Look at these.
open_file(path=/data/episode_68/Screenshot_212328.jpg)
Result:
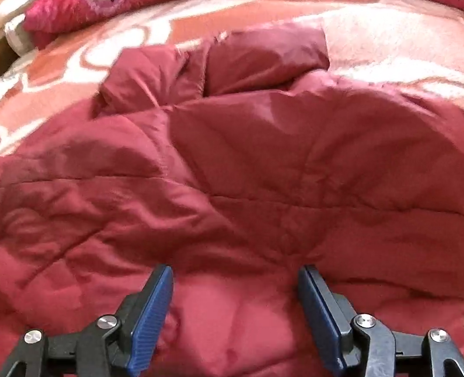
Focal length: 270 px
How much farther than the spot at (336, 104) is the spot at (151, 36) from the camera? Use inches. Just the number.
13.1
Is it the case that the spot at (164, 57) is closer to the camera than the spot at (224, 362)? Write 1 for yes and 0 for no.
0
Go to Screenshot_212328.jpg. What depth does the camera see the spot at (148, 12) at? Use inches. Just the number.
23.9
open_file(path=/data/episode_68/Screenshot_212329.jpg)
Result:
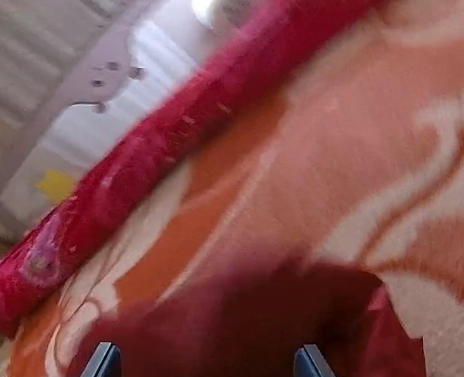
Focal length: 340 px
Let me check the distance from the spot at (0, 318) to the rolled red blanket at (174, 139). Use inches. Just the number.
34.9
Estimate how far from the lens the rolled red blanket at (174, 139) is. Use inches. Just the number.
30.6
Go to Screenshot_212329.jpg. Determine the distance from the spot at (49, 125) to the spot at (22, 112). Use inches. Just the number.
32.7
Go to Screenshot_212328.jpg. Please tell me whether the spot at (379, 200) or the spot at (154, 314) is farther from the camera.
spot at (379, 200)
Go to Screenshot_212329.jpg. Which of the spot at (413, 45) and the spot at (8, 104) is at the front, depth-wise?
spot at (413, 45)
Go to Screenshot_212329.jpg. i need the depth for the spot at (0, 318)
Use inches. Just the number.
37.0
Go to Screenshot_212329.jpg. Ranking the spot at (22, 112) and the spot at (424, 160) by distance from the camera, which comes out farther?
spot at (22, 112)
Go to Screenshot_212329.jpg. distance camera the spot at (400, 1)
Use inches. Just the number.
22.9
